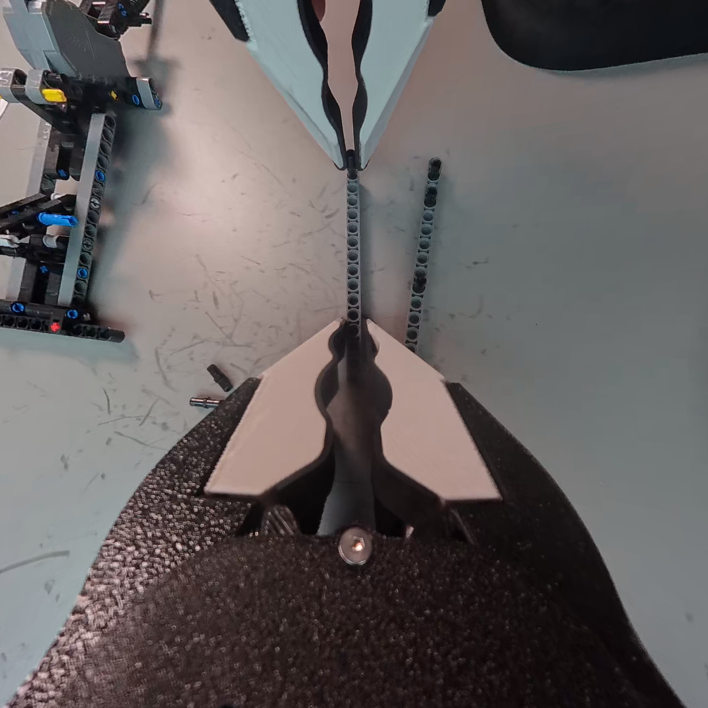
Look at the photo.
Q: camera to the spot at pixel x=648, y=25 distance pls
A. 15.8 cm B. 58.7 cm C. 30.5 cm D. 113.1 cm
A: A. 15.8 cm
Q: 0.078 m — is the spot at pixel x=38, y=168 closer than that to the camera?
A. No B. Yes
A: A. No
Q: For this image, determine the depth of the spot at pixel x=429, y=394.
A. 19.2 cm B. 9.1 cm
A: B. 9.1 cm
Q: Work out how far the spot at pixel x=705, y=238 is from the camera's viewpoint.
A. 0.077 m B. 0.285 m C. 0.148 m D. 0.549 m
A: C. 0.148 m
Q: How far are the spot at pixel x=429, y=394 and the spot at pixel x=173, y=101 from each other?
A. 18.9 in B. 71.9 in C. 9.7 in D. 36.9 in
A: C. 9.7 in
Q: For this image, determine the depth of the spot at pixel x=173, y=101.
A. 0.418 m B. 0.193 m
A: B. 0.193 m
